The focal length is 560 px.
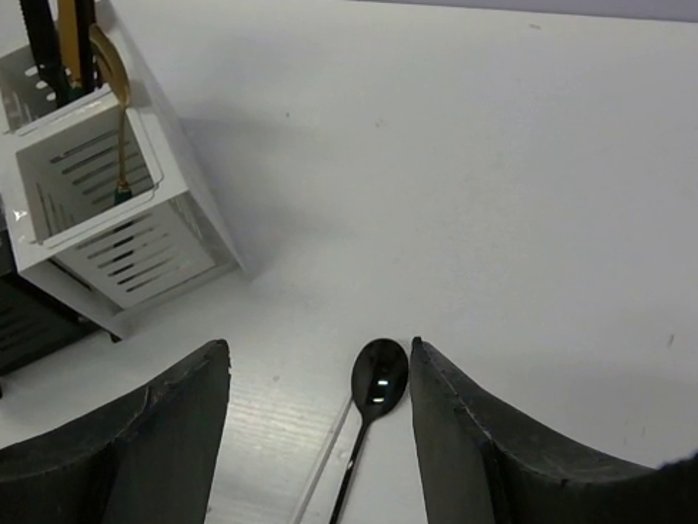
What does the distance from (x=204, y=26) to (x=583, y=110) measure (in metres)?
0.37

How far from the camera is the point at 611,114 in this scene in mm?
464

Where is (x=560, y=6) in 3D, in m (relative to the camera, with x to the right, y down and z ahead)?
(0.189, -0.229, 0.512)

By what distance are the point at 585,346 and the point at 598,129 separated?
0.19 meters

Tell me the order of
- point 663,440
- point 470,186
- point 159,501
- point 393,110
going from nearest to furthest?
point 159,501 < point 663,440 < point 470,186 < point 393,110

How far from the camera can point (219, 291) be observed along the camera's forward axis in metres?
0.43

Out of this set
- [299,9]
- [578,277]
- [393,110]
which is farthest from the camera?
[299,9]

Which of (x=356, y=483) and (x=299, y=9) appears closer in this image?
(x=356, y=483)

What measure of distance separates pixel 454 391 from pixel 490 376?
29.3 cm

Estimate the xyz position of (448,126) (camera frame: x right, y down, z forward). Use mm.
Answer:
(84, -113, 477)

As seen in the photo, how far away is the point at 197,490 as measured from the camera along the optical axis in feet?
0.38

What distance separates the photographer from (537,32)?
51.1 cm

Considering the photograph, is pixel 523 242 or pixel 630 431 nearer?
pixel 630 431

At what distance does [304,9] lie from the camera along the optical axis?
1.827ft

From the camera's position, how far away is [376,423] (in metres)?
0.38

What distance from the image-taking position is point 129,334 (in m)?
0.42

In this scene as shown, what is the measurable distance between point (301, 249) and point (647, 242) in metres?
0.26

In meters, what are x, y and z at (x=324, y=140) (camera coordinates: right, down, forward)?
(-0.021, -0.104, 0.485)

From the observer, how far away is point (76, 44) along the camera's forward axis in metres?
0.39

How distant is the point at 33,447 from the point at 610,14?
568 mm

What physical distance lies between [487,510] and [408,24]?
529 millimetres

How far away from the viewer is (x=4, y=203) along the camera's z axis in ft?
1.09

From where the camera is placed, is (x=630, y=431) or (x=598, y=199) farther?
(x=598, y=199)
